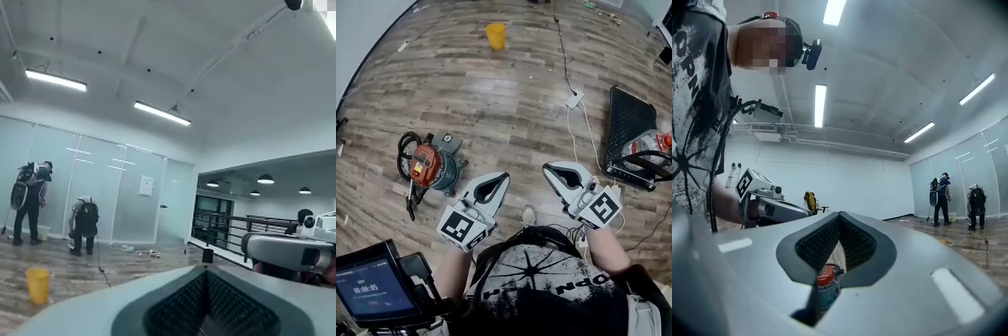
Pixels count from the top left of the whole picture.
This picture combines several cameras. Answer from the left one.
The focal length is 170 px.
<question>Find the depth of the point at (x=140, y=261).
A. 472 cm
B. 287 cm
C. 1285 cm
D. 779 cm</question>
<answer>B</answer>
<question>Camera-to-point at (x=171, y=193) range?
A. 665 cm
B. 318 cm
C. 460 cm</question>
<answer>C</answer>
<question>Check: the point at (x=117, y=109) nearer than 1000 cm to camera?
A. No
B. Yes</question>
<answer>B</answer>
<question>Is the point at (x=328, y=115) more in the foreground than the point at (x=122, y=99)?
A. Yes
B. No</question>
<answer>A</answer>
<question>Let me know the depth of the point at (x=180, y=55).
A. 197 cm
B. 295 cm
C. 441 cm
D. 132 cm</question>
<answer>B</answer>
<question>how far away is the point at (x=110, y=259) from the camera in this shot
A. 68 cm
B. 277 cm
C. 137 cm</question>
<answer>B</answer>
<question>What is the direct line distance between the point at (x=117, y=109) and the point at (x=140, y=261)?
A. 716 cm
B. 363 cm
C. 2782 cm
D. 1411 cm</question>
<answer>B</answer>
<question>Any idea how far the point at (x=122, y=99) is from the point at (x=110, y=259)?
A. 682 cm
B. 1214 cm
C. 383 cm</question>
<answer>C</answer>
